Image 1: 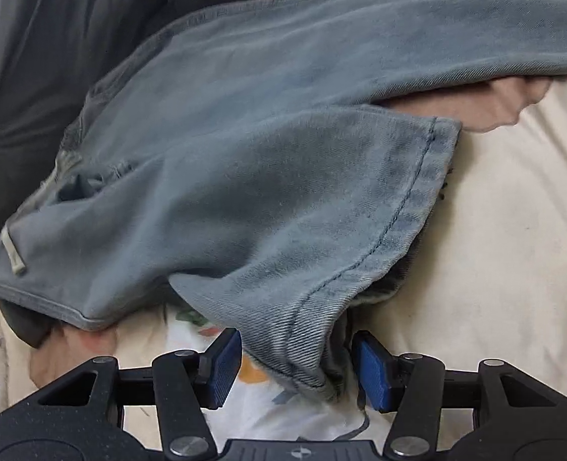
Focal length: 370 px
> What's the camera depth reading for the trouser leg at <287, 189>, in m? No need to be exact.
Close to 0.23 metres.
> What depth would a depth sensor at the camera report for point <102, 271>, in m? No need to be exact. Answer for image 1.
That's 0.28 metres.
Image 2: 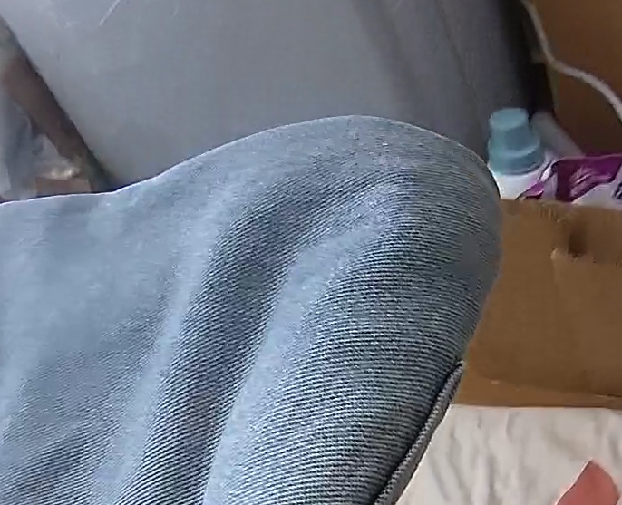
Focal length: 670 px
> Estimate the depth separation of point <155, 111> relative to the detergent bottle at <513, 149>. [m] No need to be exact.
About 0.11 metres further away.
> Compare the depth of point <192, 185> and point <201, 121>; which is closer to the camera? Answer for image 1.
Point <192, 185>.
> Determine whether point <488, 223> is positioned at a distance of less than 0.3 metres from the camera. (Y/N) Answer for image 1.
Y
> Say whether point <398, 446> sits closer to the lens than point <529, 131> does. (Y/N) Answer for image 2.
Y
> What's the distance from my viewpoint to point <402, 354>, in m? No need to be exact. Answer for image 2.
It's roughly 0.11 metres from the lens.
